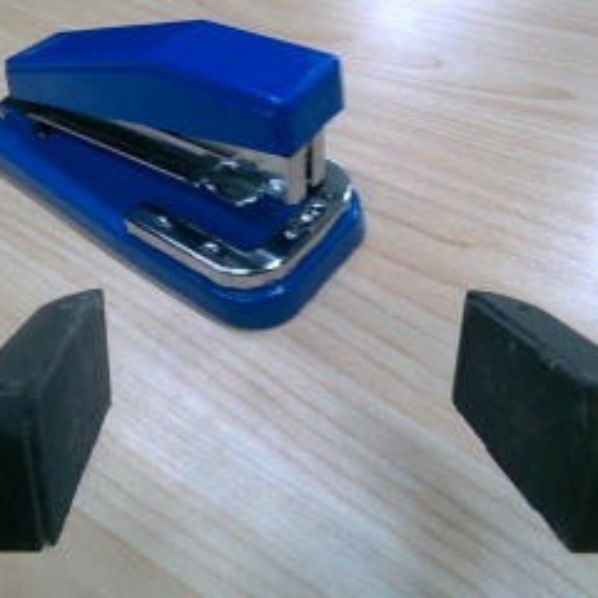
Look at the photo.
Check whether the blue stapler measures more than 3 cm from side to side.
Yes

Along its longest axis, how long is the blue stapler? Round it.
11 cm

How far away from the viewer does the blue stapler sit? Round it.
14 cm

